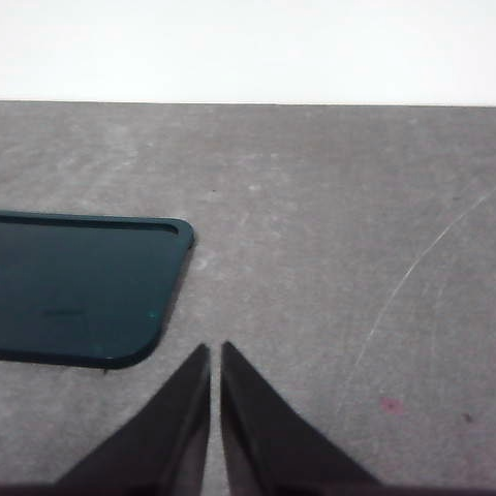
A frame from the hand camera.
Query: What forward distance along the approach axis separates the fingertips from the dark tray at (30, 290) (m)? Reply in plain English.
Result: To be level with the dark tray at (30, 290), the gripper must still advance 0.196 m.
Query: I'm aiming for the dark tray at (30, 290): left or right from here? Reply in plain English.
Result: In the photo, the dark tray at (30, 290) is found to the left of the gripper.
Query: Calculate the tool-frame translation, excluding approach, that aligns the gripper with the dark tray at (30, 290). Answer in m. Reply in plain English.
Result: The in-plane displacement from the gripper axis to the dark tray at (30, 290) amounts to 0.131 m left and 0.078 m down.
